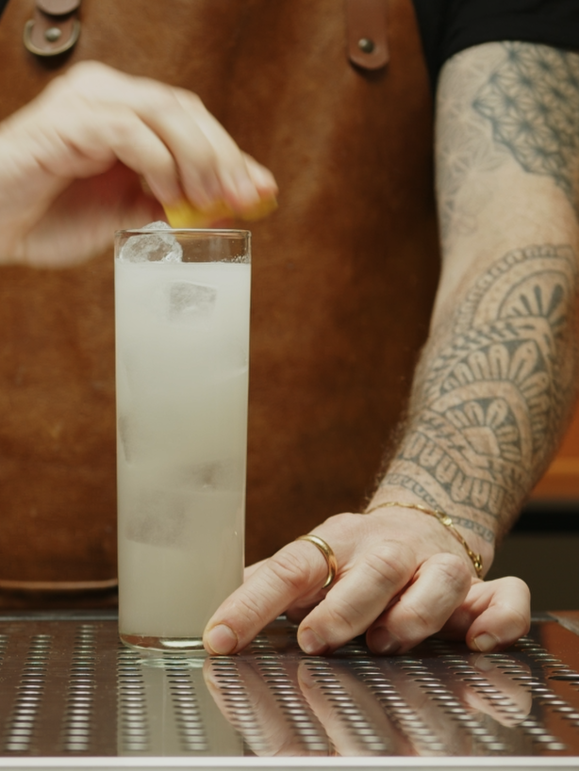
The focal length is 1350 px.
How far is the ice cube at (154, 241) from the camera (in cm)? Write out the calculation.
Edges: (119, 251), (182, 252)
Real span ≈ 3.5 cm
Apparent span = √((182 − 119)² + (252 − 251)²) = 63 px
Depth = focal length × real span ÷ apparent span = 1350 × 3.5 ÷ 63 = 75.0 cm
